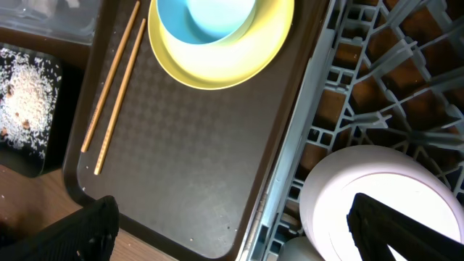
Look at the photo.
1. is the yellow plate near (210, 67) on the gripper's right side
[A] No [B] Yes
A
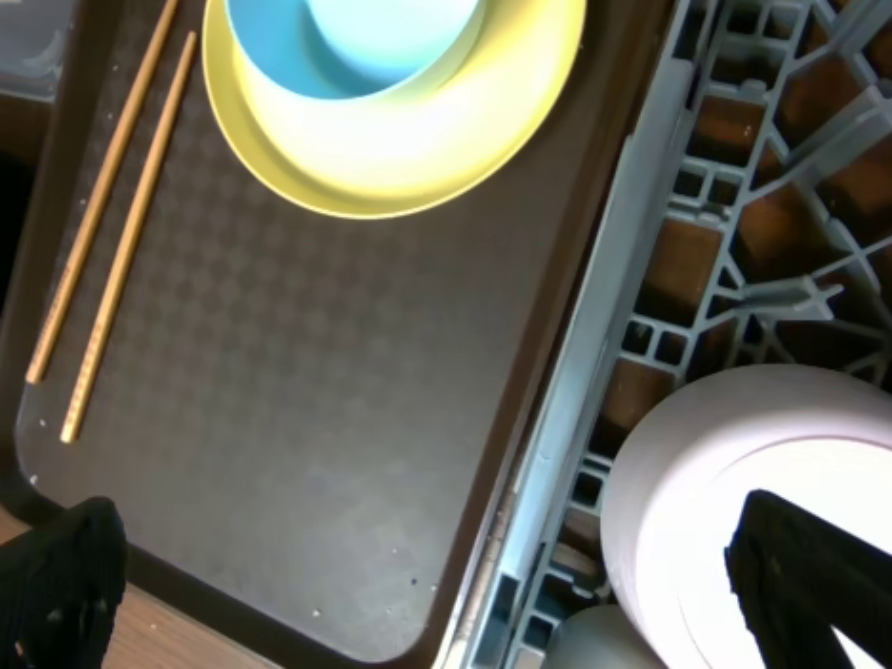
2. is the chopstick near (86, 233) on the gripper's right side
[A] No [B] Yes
A
